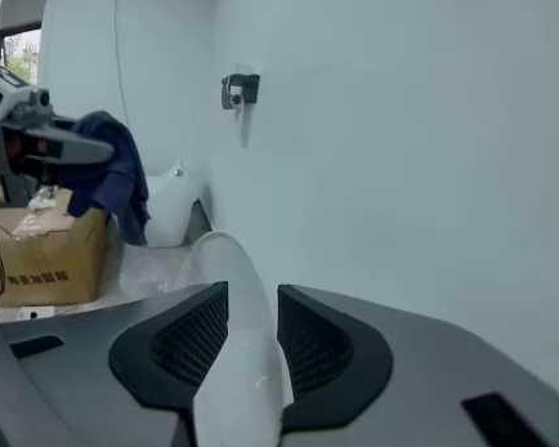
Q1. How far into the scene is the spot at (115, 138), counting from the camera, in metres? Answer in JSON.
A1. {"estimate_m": 0.155}

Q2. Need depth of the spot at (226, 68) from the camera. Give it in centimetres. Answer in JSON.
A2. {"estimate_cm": 86.3}

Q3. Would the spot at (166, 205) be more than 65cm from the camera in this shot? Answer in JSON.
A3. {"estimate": true}

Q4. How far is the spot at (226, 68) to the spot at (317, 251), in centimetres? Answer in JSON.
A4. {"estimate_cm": 108.3}

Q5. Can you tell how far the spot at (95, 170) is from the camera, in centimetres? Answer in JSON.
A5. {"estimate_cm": 15.2}

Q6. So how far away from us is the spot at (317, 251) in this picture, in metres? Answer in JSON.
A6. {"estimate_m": 0.493}

